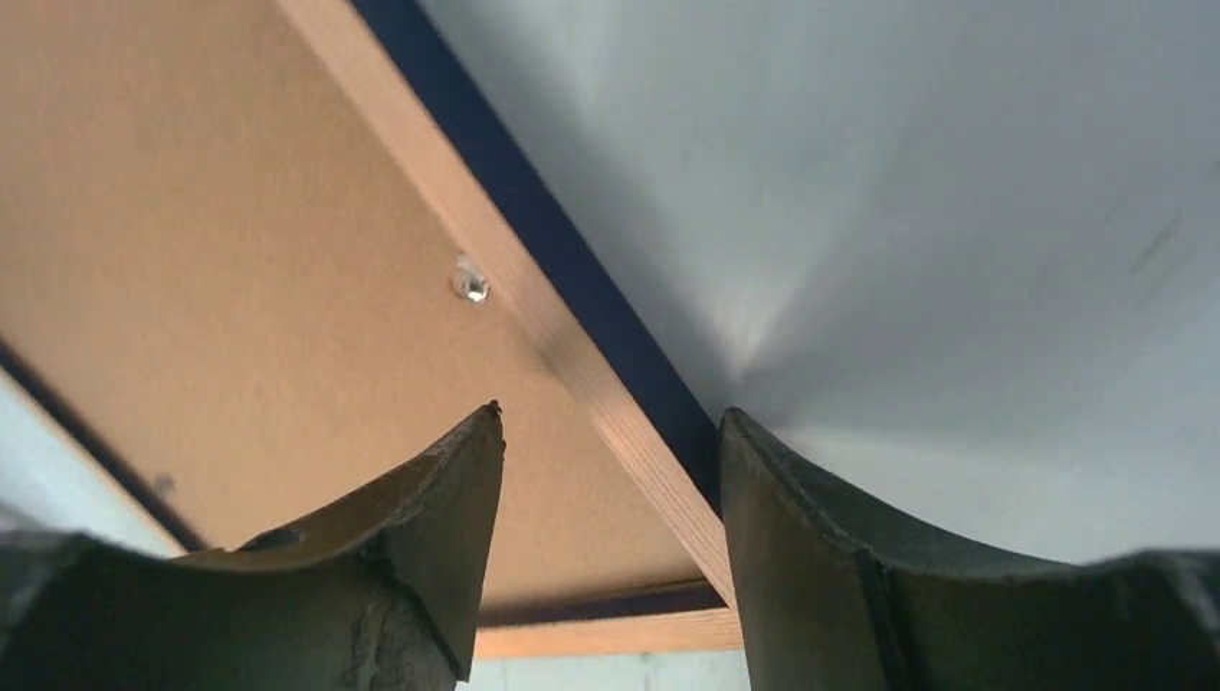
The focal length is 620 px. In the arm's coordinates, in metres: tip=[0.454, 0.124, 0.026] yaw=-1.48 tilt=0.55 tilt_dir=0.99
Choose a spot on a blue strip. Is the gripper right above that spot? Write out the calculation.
Blue strip: pixel (544, 241)
Going straight down, the gripper lands at: (608, 416)
Offset right in the picture: about -0.014 m
Offset up in the picture: about 0.042 m
Picture right, in the arm's axes = (cos(yaw), sin(yaw)) = (cos(-1.48), sin(-1.48)) = (0.091, -0.996)
Picture up, in the arm's axes = (-sin(yaw), cos(yaw)) = (0.996, 0.091)
Move = offset right * picture right + offset up * picture up = -0.014 * (0.091, -0.996) + 0.042 * (0.996, 0.091) = (0.041, 0.018) m
Goal = tip + move = (0.454, 0.124) + (0.041, 0.018) = (0.495, 0.142) m
Distance to move = sqrt(0.041^2 + 0.018^2) = 0.045 m
Lined up (within 0.02 m)? 0.045 >= 0.02, so no
